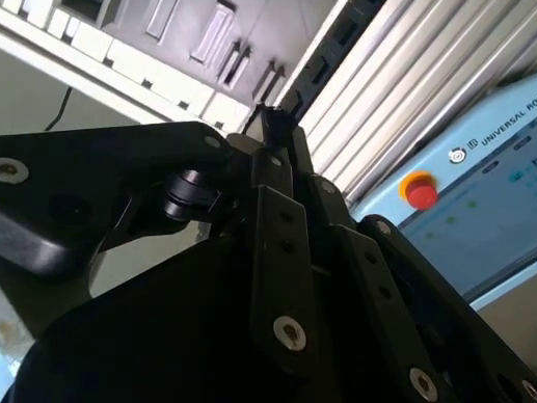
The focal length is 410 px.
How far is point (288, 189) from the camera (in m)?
0.111
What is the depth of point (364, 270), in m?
0.084
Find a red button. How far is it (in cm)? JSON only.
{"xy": [421, 191], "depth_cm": 39.3}
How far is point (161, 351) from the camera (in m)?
0.060
